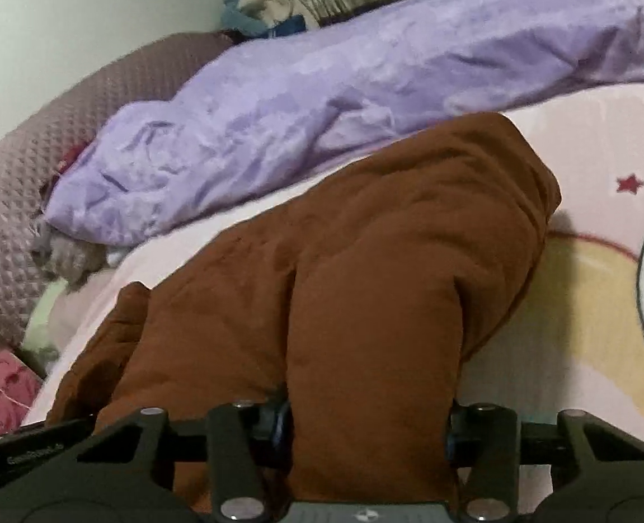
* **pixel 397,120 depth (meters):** 0.514
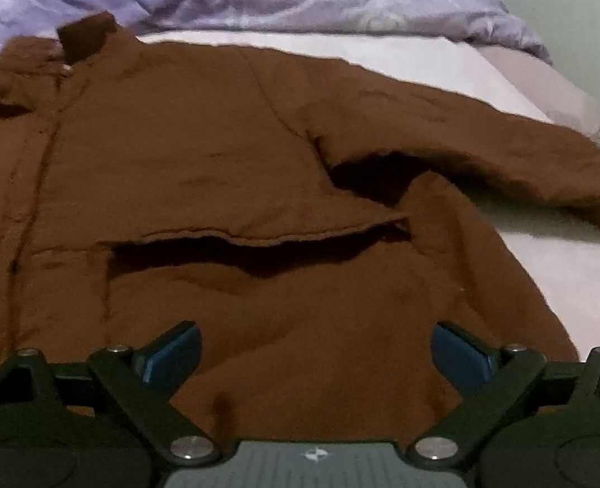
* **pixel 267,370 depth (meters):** 0.179
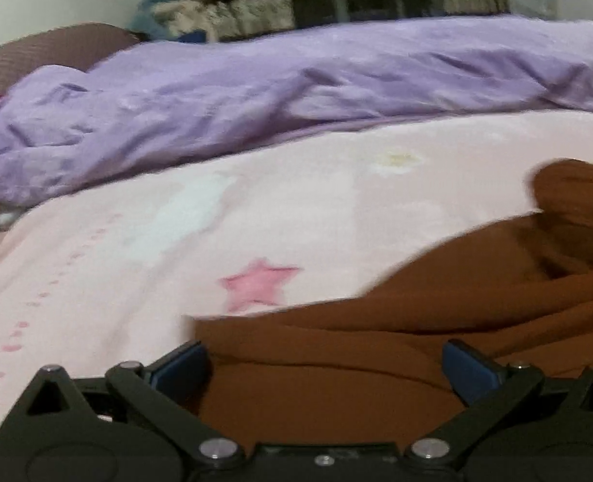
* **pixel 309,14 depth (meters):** 2.869
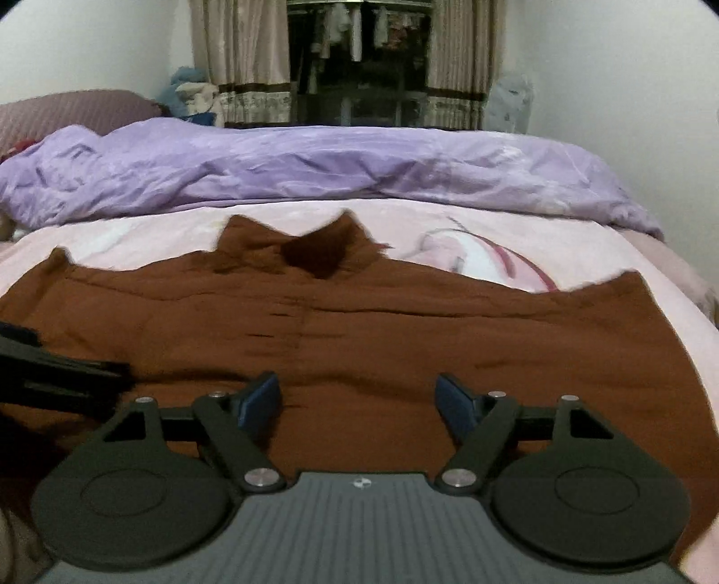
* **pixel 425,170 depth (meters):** 0.538
